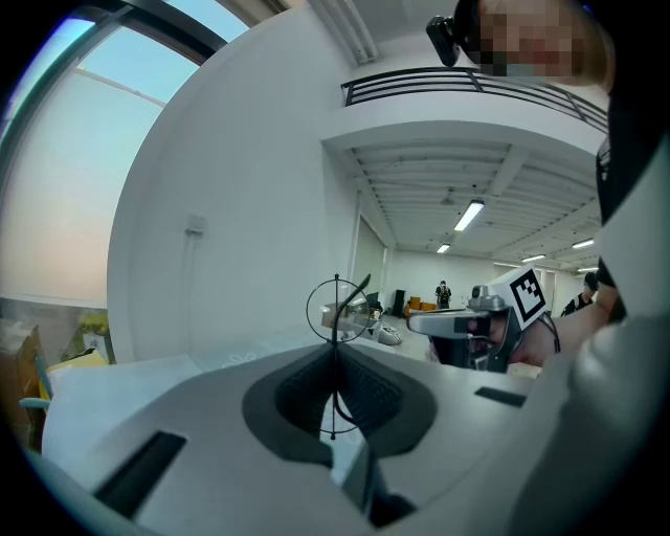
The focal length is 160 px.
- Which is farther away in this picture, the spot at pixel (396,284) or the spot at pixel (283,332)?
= spot at pixel (396,284)
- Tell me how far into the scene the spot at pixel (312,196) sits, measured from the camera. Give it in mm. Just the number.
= 1347
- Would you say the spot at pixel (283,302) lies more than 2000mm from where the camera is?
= no
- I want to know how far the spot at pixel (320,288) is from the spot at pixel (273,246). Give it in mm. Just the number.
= 734
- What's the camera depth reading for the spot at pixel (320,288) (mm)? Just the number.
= 1612
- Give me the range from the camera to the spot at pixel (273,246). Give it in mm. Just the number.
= 1035
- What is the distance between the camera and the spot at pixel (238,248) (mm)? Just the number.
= 807
